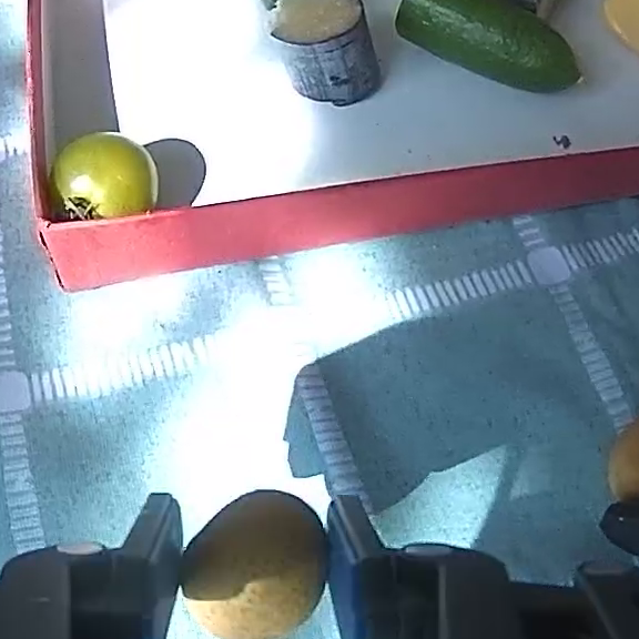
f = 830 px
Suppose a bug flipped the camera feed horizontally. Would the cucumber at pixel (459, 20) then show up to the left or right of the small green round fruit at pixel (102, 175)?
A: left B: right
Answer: A
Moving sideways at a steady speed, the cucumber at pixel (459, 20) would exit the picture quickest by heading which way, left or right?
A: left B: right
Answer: B
